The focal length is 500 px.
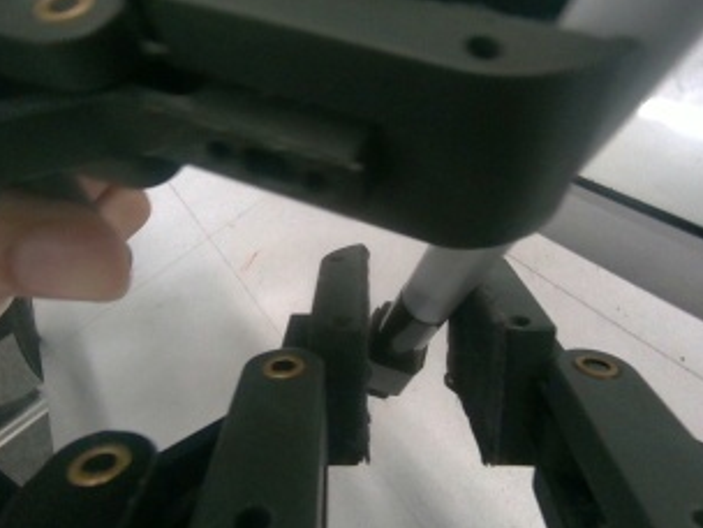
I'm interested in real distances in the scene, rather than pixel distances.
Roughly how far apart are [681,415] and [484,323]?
0.093m

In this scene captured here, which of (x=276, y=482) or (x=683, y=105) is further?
(x=683, y=105)

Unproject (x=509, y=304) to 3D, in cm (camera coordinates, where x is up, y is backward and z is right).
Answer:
(-0.8, -9.6, 3.0)

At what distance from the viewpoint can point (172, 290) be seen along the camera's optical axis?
0.873 feet

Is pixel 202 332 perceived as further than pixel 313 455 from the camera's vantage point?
Yes

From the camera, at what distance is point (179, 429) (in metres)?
0.207

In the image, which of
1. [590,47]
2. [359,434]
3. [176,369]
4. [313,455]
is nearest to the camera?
[590,47]

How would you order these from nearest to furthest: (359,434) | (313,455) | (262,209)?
(313,455) → (359,434) → (262,209)

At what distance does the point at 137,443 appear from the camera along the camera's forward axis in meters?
0.070

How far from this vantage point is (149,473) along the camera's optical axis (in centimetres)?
6.6

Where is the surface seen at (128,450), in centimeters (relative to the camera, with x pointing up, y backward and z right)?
(-2.5, -6.9, -3.0)

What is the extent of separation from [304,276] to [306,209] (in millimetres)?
48

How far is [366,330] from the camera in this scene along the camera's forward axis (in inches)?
3.78

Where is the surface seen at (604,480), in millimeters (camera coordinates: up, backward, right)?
(-28, -64, 33)

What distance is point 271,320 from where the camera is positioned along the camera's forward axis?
0.747 ft

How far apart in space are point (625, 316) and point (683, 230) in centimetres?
3.4

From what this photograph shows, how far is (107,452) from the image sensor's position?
69mm

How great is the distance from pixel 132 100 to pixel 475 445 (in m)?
0.145

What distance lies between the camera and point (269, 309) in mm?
233

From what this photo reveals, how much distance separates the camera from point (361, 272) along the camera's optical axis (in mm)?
117

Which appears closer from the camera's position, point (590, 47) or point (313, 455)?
point (590, 47)

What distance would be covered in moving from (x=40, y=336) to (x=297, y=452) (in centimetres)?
27.6

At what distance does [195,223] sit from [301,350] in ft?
0.761
